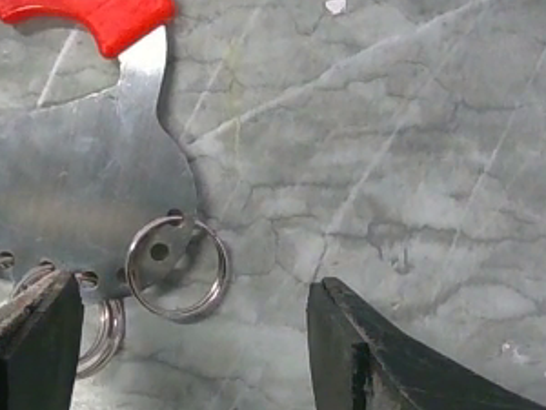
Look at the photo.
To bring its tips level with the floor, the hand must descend 2 centimeters.
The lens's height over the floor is 16 centimeters.
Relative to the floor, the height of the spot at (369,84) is 0 centimeters.
